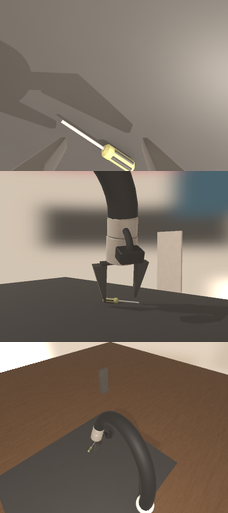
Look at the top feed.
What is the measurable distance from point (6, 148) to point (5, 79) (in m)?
0.09

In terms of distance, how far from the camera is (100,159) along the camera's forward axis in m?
0.16

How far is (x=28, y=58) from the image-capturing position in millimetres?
116

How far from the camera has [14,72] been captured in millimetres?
122

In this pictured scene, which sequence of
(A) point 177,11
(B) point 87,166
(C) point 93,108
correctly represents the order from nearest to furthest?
1. (A) point 177,11
2. (C) point 93,108
3. (B) point 87,166

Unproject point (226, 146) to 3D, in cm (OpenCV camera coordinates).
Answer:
(11.7, 6.4, 13.9)

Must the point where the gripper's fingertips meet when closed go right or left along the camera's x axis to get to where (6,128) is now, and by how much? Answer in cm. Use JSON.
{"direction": "left", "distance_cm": 11.1}

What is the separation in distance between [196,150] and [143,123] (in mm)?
67

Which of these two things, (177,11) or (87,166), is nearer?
(177,11)

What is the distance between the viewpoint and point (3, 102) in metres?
0.14

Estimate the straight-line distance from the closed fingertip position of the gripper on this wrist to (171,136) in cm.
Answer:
7.0

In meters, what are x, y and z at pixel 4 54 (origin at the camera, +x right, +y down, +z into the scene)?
(-0.095, -0.027, 0.116)

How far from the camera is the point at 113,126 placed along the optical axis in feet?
0.46

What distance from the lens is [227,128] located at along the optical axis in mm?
131

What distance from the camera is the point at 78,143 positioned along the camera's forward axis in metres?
0.15

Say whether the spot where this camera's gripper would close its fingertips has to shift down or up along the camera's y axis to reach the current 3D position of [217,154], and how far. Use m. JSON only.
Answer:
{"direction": "down", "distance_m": 0.021}

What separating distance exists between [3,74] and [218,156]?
23.5 centimetres

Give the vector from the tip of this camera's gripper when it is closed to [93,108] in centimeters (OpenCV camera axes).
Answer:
(-1.1, -3.2, 0.5)

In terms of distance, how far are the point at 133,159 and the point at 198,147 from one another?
0.07 meters

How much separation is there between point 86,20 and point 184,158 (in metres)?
0.17

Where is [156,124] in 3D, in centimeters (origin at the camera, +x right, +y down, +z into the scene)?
(4.3, 4.0, 13.4)

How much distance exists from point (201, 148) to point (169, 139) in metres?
0.04

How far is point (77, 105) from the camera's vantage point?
5.17 inches

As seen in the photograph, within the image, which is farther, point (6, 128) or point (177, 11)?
point (6, 128)

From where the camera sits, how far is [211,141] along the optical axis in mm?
138

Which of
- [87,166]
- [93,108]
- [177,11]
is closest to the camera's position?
[177,11]
